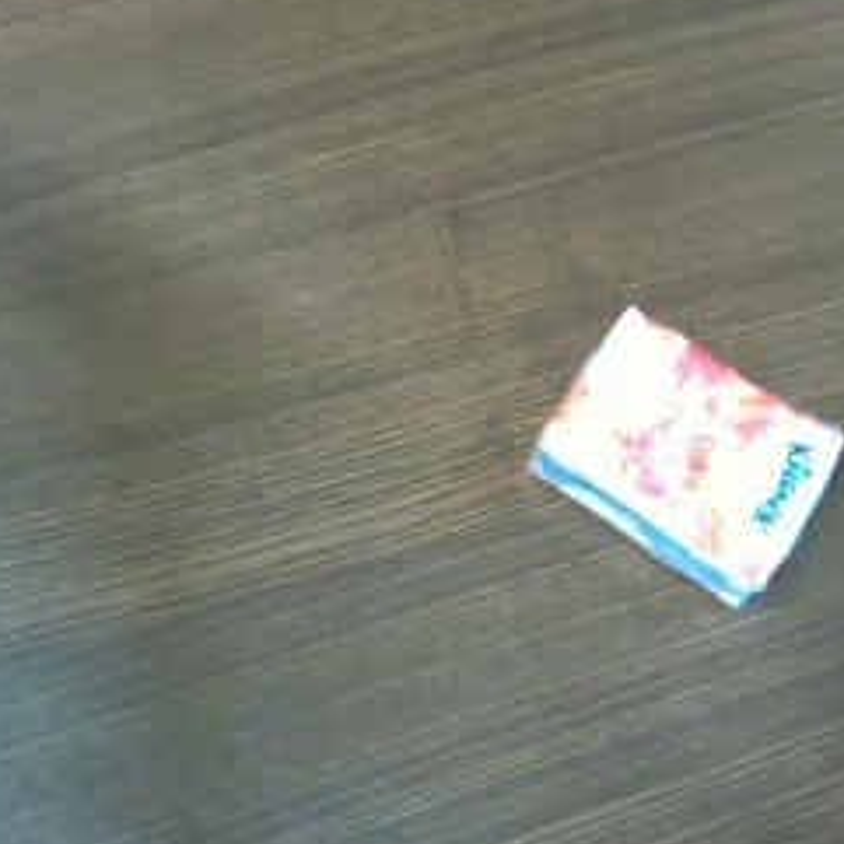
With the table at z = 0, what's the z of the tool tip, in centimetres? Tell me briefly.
The tips are 23 centimetres up.
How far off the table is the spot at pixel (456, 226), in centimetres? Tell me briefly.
Its height is 0 centimetres.
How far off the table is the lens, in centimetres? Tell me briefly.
The camera is at 33 centimetres.
